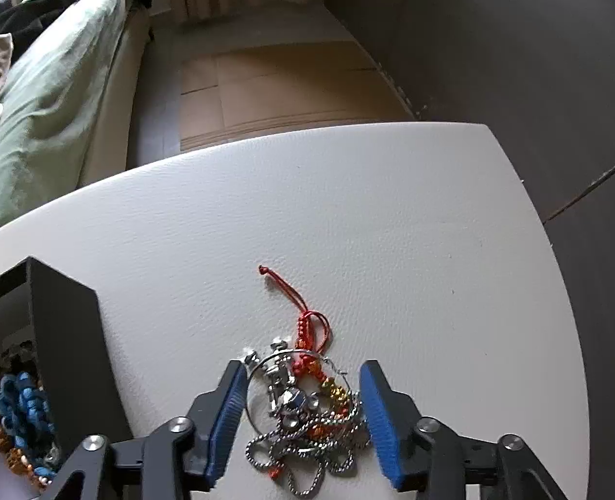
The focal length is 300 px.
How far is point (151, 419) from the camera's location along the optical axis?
11.5 cm

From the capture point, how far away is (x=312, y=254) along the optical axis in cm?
15.3

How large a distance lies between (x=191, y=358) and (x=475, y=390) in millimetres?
150

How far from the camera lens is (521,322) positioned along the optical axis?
14.5 cm

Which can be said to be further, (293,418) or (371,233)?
(371,233)

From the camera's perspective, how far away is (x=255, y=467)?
0.366ft

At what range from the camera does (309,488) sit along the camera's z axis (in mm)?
109

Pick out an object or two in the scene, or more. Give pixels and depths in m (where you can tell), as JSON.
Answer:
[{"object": "dark wall", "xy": [542, 50]}, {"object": "black box", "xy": [61, 341], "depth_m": 0.089}, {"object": "white table", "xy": [420, 244], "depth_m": 0.159}]

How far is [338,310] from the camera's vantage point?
14.3 centimetres

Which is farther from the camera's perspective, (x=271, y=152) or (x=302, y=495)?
(x=271, y=152)

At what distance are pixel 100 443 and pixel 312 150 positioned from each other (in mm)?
179

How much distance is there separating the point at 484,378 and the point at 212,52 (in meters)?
1.217

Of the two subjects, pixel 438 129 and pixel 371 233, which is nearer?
pixel 371 233

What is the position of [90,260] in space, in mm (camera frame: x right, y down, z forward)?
(-128, 2, 144)

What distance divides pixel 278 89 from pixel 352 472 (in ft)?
3.077

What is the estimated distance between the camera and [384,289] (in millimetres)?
149

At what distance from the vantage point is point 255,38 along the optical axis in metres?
0.956

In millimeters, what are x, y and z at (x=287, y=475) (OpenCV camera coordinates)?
(-9, 105, 111)
